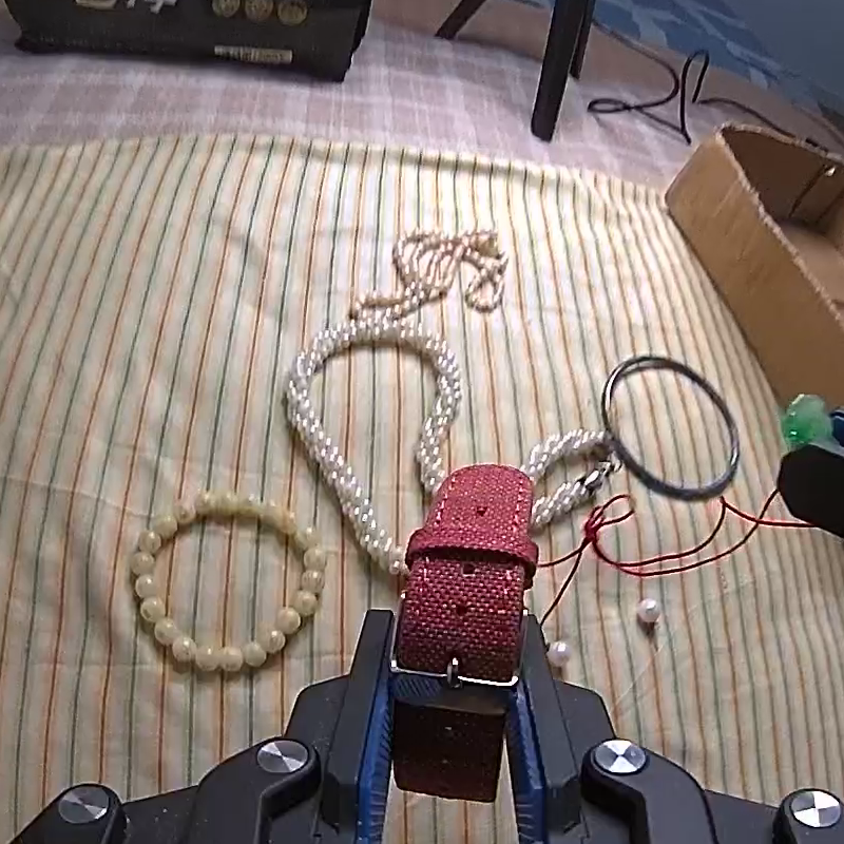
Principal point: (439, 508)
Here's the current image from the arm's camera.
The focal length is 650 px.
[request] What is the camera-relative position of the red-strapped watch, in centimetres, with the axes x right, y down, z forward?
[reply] [0.4, 1.4, 10.3]
